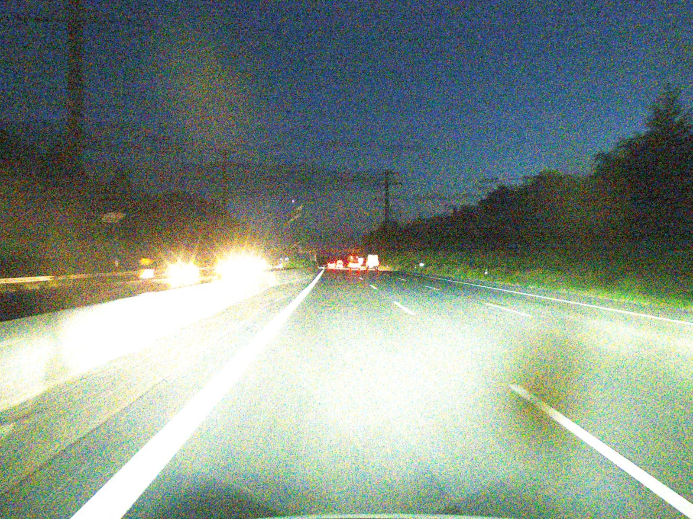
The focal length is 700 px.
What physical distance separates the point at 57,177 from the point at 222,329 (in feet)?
219

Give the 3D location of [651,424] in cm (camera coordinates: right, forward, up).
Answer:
(291, 664, -150)

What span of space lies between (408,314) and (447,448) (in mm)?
14195

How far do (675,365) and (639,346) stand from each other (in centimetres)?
255

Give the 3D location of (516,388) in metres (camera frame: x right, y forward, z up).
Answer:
(2.05, 8.40, -1.48)

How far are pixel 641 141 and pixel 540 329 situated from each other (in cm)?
3975

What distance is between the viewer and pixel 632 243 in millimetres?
39159

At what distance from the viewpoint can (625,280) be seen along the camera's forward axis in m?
30.7

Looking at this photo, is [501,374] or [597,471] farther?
[501,374]

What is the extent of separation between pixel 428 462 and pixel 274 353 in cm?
627

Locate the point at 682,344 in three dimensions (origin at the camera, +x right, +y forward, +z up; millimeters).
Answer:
(6463, 13359, -1566)

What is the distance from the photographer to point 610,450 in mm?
5793

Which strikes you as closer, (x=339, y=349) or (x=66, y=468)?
(x=66, y=468)

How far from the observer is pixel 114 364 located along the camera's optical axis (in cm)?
1002

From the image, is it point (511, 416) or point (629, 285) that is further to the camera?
point (629, 285)

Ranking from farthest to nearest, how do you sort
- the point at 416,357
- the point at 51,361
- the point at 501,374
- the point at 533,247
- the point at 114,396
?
the point at 533,247 → the point at 416,357 → the point at 501,374 → the point at 51,361 → the point at 114,396

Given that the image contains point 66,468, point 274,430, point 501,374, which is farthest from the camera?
point 501,374

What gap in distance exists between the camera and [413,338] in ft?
45.1

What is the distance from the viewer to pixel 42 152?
76.3 m

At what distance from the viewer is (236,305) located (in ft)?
74.2

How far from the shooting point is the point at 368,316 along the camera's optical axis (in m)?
19.0

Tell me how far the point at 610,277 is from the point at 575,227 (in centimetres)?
2055

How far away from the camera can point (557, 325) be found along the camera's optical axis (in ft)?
56.7
